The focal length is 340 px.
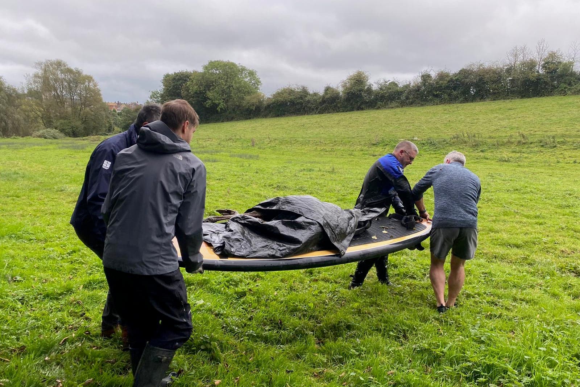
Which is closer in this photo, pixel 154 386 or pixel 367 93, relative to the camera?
pixel 154 386

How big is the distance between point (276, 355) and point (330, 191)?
892 cm

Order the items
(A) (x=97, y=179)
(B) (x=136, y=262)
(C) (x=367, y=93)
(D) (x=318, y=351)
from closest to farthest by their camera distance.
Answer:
(B) (x=136, y=262) → (A) (x=97, y=179) → (D) (x=318, y=351) → (C) (x=367, y=93)

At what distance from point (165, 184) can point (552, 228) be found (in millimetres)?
9217

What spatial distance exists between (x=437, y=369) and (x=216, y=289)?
2.86 meters

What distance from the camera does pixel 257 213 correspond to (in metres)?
4.05

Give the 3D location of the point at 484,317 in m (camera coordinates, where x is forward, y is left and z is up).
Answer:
(4.23, -2.41, -1.54)

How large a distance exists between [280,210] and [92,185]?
186cm

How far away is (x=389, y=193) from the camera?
4906 millimetres

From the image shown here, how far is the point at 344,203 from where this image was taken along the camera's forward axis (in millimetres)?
10258

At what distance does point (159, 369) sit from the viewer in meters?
2.52

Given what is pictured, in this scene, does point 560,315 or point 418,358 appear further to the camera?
point 560,315

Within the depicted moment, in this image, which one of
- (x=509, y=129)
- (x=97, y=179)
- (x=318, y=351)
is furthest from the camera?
(x=509, y=129)

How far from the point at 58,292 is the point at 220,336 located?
7.39 feet

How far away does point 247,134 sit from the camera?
125 ft

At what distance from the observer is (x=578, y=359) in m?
3.29

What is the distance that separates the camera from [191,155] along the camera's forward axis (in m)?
2.56

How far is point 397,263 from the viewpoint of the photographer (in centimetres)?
605

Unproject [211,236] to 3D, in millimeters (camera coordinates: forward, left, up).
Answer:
(3604, 826, -456)

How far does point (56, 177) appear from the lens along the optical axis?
13.1 m

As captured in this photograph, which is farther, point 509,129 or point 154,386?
point 509,129

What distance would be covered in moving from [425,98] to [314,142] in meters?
22.4

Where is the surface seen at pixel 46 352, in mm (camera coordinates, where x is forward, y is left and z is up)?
(3164, 2257, -1474)
